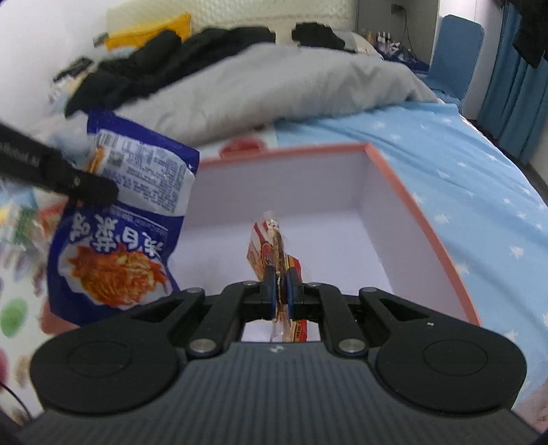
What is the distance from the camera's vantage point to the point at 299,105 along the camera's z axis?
517mm

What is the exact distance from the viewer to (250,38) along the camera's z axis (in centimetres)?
68.1

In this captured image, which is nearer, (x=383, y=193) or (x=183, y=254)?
(x=383, y=193)

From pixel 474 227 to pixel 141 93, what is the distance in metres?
0.82

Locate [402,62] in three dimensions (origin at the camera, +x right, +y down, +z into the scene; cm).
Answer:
(84.1, -101.5, 135.1)

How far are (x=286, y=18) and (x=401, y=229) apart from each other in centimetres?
176.5

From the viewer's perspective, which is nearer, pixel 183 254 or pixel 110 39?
pixel 183 254

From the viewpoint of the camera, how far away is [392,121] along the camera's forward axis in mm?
567

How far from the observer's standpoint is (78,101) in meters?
0.56

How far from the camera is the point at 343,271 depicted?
309 millimetres

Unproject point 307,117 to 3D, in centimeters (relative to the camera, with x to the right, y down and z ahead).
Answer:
(6.7, -21.7, 55.2)

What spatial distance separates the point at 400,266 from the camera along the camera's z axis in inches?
10.25

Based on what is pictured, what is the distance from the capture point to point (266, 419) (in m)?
0.03

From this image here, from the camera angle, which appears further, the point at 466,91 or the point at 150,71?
the point at 466,91

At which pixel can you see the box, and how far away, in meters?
[411,212], 0.226 meters

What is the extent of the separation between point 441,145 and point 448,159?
2.14 inches

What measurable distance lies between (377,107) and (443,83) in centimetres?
114.6

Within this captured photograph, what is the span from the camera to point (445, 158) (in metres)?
0.46
